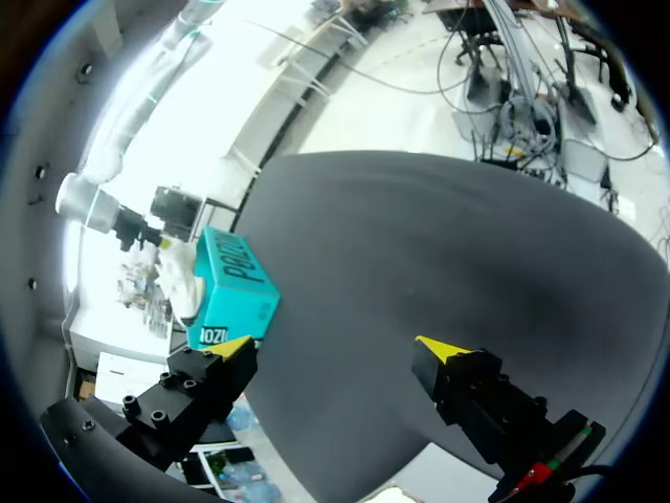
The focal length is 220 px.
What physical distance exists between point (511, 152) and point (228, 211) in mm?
3123

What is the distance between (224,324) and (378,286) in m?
0.333

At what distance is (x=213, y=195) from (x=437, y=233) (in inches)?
118.06

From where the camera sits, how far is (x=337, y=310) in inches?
14.51

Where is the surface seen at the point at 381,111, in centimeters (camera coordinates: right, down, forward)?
(39.4, -124.9, 157.9)

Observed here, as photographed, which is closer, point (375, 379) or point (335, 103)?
point (375, 379)

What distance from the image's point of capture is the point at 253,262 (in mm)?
585

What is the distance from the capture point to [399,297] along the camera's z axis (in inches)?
11.67

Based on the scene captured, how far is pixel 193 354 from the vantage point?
0.226 feet

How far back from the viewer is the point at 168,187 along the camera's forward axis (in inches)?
75.89

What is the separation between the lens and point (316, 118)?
235.6cm

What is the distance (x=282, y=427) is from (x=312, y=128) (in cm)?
277.0

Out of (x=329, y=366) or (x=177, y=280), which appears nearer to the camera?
(x=329, y=366)

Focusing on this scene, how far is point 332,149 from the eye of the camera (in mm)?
1913

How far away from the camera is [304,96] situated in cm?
276.1

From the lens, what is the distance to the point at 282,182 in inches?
26.05

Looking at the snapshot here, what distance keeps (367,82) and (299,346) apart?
261.2 cm

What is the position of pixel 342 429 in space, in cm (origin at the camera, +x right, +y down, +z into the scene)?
(1.2, 28.7, 28.7)

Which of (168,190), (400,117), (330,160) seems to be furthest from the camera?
(168,190)

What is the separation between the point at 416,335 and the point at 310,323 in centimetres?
21.0

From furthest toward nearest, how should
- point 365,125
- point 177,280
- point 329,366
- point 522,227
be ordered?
point 365,125 → point 177,280 → point 329,366 → point 522,227

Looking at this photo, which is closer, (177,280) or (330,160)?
(177,280)

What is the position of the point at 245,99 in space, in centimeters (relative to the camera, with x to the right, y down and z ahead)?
(-122.6, -214.3, 225.6)
